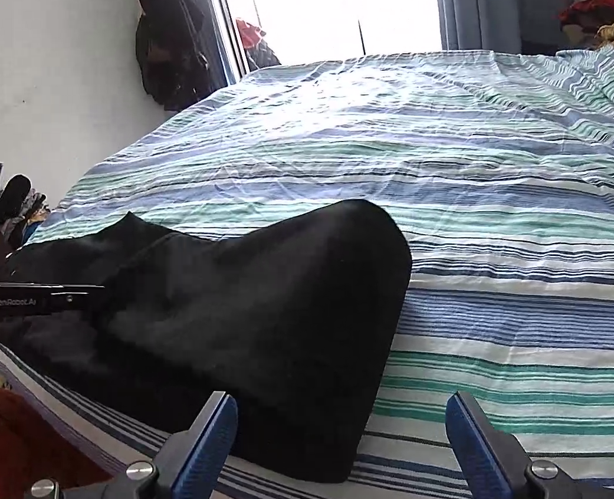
Is the gap between the camera and the spot at 566,103 smaller than 0.4 m? Answer yes or no.

No.

More than 1.3 m between the camera and the spot at 315,6? Answer yes or no.

Yes.

How far does the spot at 337,258 lie from the point of view of this shot?

0.220 m.

What depth would a depth sensor at the camera report for the spot at 174,227?

0.486 m.

As seen in the photo, which lies farther from the camera: the spot at 604,164 or the spot at 585,87?

The spot at 585,87.

I need the actual distance from the spot at 315,6 to the spot at 604,164, not the on-screen one.

3.038 m.

For the log: distance between the spot at 186,397 and the spot at 337,258?

0.132 m.

What's the depth to the spot at 186,397?

0.213 m.

